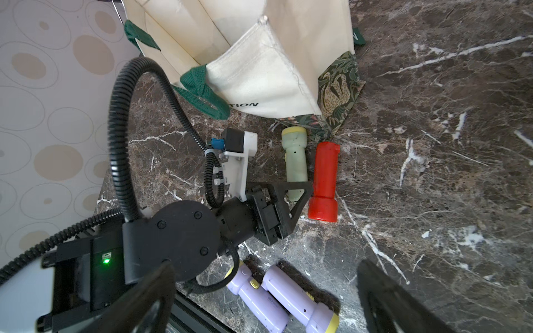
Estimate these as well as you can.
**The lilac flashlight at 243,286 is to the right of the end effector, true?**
no

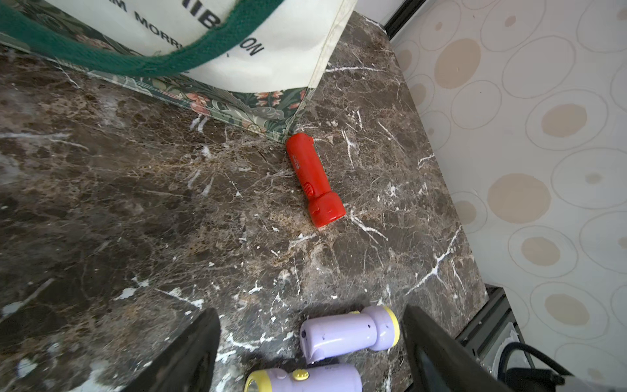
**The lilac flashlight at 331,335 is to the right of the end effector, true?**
yes

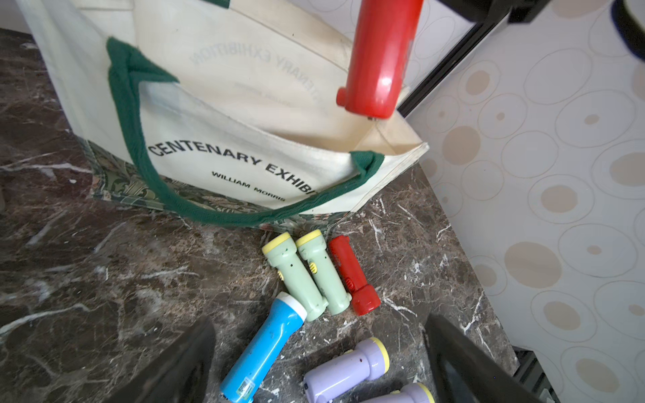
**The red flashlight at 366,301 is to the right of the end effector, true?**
yes

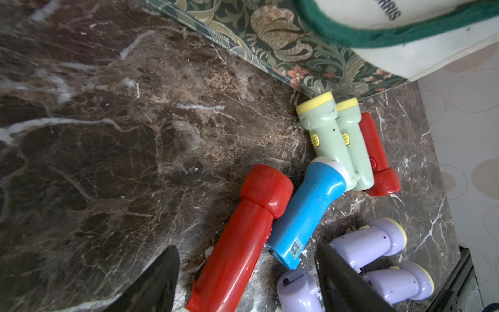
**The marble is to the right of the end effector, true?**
no

